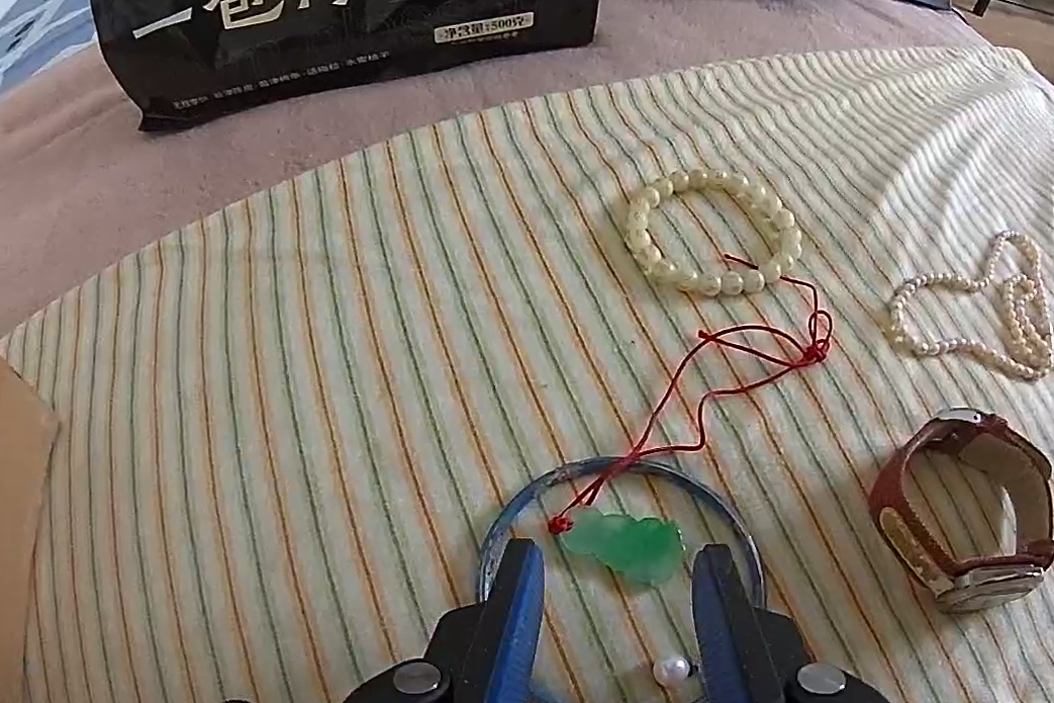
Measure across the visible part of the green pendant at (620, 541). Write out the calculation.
Real size: about 1.6 cm
Endpoints: (616, 575), (624, 513)
Apparent size = sqrt((624 - 616)^2 + (575 - 513)^2) = 63 px
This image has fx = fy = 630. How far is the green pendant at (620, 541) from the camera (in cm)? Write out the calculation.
Depth = focal length * real size / apparent size = 630 * 1.6 / 63 = 16.0 cm
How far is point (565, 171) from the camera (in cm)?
21.6
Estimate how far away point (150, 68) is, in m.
0.193
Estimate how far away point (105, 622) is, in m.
0.121
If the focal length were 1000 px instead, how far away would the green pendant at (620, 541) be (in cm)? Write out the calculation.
Depth = focal length * real size / apparent size = 1000 * 1.6 / 63 = 25.4 cm
